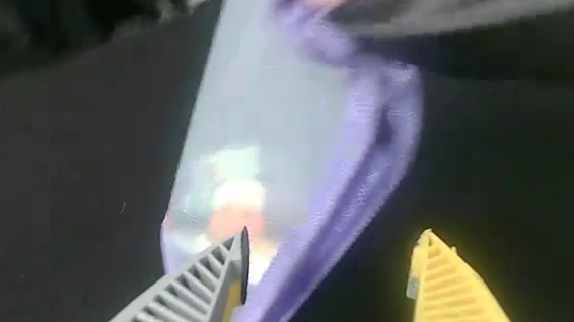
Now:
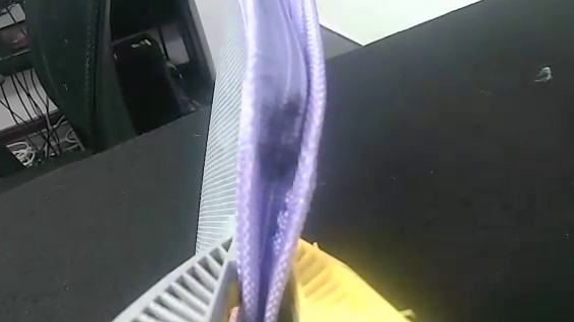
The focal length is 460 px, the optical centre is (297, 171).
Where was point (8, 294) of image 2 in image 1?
[2, 219]
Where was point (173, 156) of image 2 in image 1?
[151, 91]
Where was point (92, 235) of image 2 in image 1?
[78, 166]
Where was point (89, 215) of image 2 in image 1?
[73, 146]
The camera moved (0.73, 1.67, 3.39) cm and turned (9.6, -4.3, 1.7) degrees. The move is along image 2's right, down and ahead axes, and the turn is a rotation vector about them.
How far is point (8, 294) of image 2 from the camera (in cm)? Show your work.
Same point in image 1: (2, 219)
Lens distortion: small
With the camera's turn undone = (2, 219) rotated by (-9.6, 4.3, -1.7) degrees = (43, 303)
Disparity in x = 43 - 8 = 35 px
Pixels from centre = 43 - 297 = -254 px
Depth = (focal length * move right - pixels from centre * move ahead) / disparity = (460 * 0.73 - (-254) * 3.39) / 35 = (335.8 - (-861.06)) / 35 = 1196.86 / 35 = 34.2 cm
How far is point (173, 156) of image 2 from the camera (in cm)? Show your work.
Same point in image 1: (151, 91)
Lens distortion: small
With the camera's turn undone = (151, 91) rotated by (-9.6, 4.3, -1.7) degrees = (189, 173)
Disparity in y = 173 - 156 = 17 px
Pixels from centre = 173 - 171 = 2 px
Depth = (focal length * move down - pixels from centre * move ahead) / disparity = (460 * 1.67 - 2 * 3.39) / 17 = (768.2 - 6.78) / 17 = 761.42 / 17 = 44.8 cm
